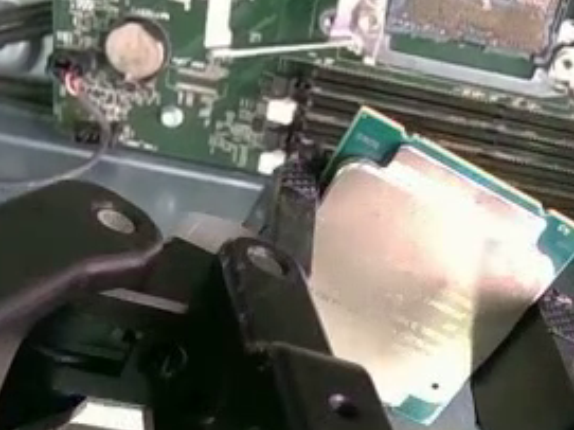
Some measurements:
What depth does the camera see the cpu at 452,238 at in meters?
0.141 meters

From the spot at 102,193, how far is the spot at 388,231 in meters?
0.051 meters

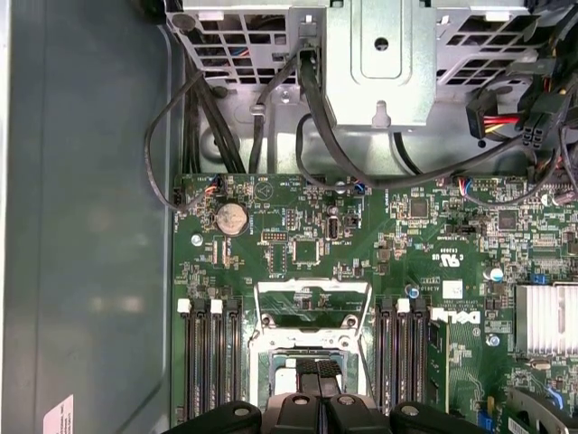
What depth does the camera see the cpu cover at 313,306 at in meters?
0.235 meters

From the finned heatsink at 546,316, how far is the cpu cover at 313,306 in meters?
0.146 meters

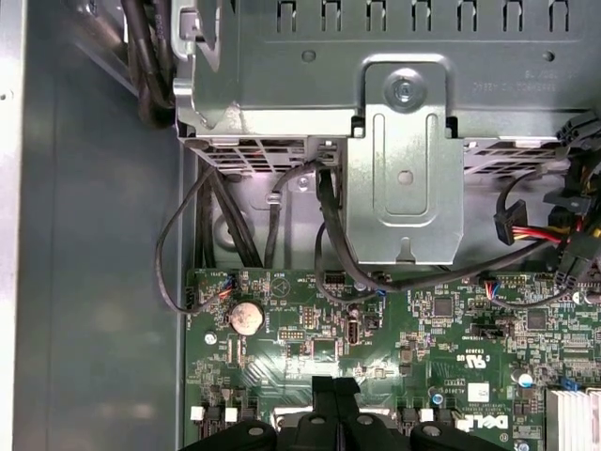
What depth does the camera see the spot at 410,375 at in meters?
0.231 meters

From the motherboard at 394,357, how far is the spot at 193,61 in meters?
0.203 meters

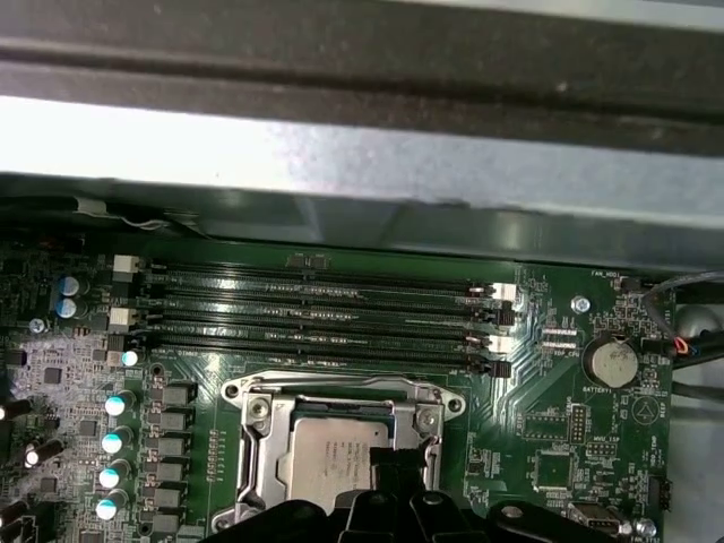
What depth does the camera see the cpu cover at 258,434 at in meters?
0.183 meters

From the cpu cover at 258,434, how far is the spot at 475,339 in meters?
0.098 meters

